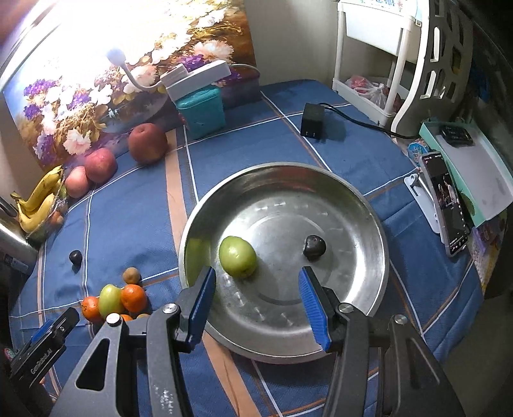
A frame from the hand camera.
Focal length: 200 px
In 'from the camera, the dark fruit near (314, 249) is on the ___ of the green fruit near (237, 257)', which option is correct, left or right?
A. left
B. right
B. right
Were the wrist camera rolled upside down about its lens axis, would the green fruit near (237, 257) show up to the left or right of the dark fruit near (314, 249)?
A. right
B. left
A. right
